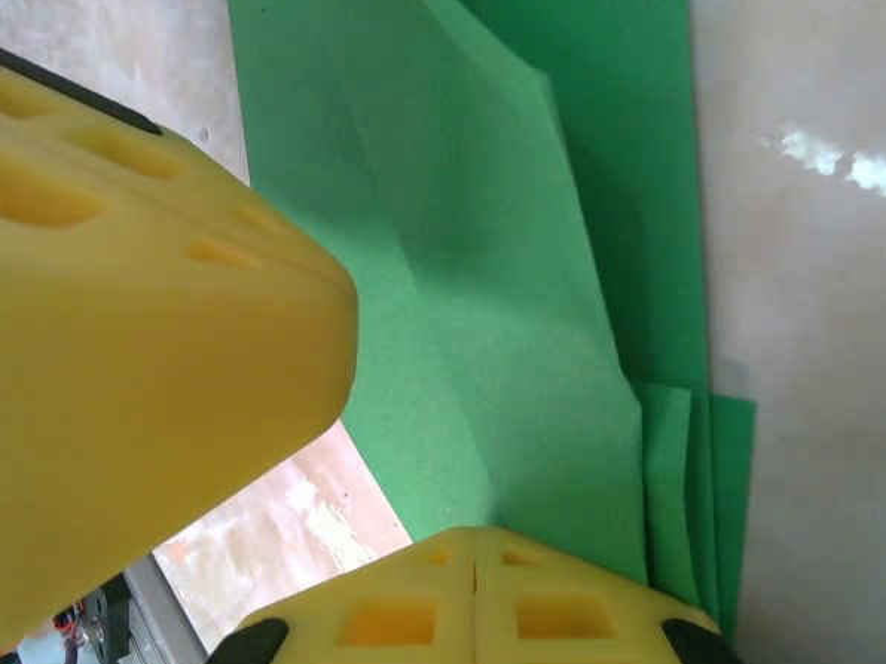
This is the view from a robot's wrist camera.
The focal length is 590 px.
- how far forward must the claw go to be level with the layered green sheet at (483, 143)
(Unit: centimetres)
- In the gripper's forward direction, the gap from the tips to the layered green sheet at (483, 143) measures 1.1 centimetres.
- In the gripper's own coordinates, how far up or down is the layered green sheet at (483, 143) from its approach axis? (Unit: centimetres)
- In the gripper's frame, the vertical correction needed to align with the layered green sheet at (483, 143) is 6.2 centimetres up.
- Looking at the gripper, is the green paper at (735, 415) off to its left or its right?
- Relative to the gripper, the green paper at (735, 415) is on the right.
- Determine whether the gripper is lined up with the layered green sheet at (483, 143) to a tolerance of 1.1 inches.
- No.
